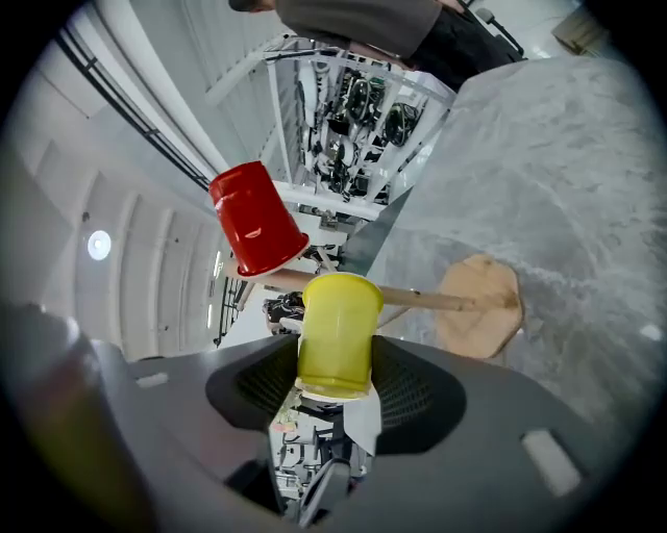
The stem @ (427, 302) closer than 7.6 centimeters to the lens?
No
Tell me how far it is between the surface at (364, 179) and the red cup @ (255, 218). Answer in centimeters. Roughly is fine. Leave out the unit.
305
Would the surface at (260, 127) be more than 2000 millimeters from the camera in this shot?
Yes
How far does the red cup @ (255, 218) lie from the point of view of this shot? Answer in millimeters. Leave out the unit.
106
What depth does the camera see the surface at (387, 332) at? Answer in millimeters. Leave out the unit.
439
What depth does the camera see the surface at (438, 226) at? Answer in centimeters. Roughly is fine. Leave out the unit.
31
